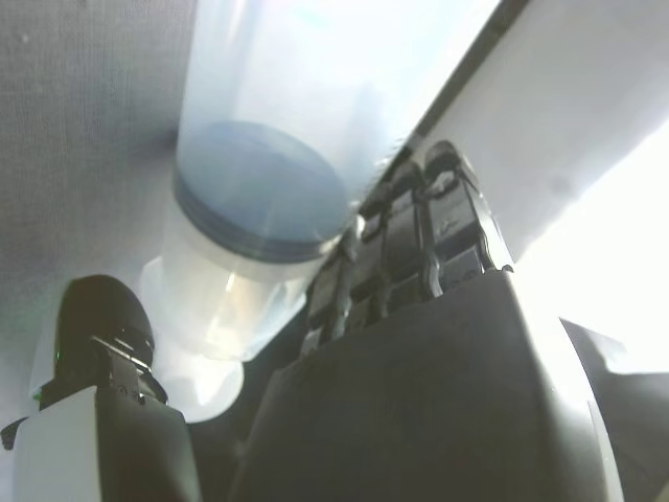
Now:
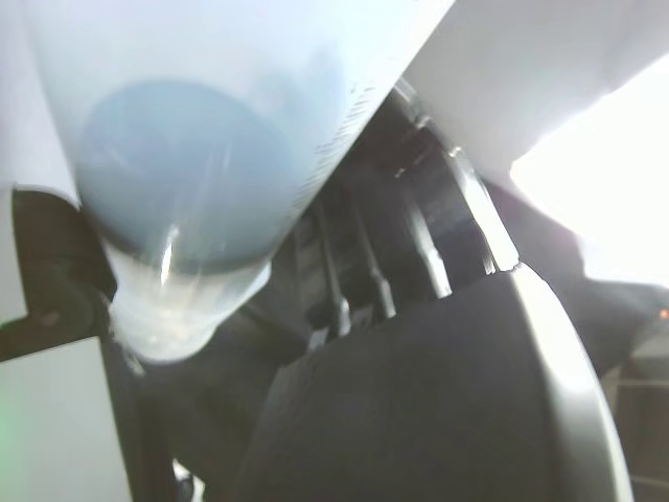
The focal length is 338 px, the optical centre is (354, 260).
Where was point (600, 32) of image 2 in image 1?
[562, 163]
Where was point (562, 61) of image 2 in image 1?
[538, 187]
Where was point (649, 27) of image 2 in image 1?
[601, 154]
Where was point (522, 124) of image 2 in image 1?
[518, 240]
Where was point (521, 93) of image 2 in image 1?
[510, 215]
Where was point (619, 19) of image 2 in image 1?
[574, 152]
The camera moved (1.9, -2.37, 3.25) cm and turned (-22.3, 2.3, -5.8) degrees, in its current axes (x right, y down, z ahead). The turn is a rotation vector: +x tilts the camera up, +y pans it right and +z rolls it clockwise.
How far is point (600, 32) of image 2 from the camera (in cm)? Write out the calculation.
Match in image 1: (562, 163)
Lens distortion: small
Corrected for the turn = (562, 163) rotated by (22.3, -2.3, 5.8) degrees = (601, 26)
Parallax in y = 26 − 32 = -6 px, too small to triangulate
Depth ≈ 38.2 cm
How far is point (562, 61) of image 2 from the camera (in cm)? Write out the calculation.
Match in image 1: (538, 187)
Lens distortion: small
Corrected for the turn = (538, 187) rotated by (22.3, -2.3, 5.8) degrees = (564, 55)
Parallax in y = 55 − 61 = -6 px, too small to triangulate
Depth ≈ 41.9 cm
